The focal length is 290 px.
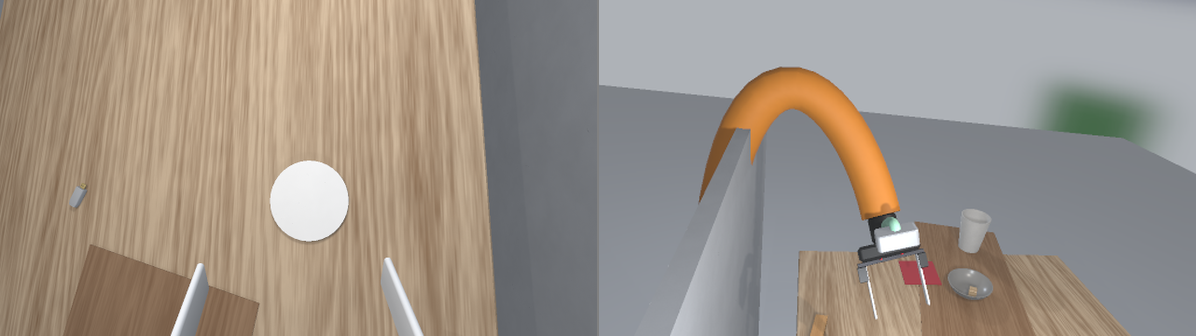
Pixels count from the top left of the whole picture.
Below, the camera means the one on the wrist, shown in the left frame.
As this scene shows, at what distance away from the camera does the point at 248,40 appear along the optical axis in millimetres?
396

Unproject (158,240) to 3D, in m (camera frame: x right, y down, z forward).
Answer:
(-0.184, 0.095, 0.383)

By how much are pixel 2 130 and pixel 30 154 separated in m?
0.084

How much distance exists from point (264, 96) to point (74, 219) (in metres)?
0.329

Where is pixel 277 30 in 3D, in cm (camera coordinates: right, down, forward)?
(-2.8, -18.3, 38.7)

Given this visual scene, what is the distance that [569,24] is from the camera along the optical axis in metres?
0.317

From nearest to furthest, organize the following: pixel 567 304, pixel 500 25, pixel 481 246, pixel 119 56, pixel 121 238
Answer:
pixel 481 246
pixel 567 304
pixel 121 238
pixel 119 56
pixel 500 25

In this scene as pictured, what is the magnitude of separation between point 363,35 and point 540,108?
248 millimetres

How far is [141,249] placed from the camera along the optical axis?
0.388 metres

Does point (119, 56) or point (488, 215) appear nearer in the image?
point (488, 215)

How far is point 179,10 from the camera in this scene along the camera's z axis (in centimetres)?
43.3

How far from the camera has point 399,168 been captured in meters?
0.323

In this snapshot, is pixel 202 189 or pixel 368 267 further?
pixel 202 189

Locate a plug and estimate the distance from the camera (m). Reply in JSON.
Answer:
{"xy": [77, 195], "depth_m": 0.417}

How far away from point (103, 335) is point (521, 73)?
679mm

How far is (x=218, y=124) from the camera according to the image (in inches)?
15.26

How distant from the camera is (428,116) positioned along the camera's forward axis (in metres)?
0.324

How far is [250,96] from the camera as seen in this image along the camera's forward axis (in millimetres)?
382

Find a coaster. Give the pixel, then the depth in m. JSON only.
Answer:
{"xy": [309, 200], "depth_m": 0.338}
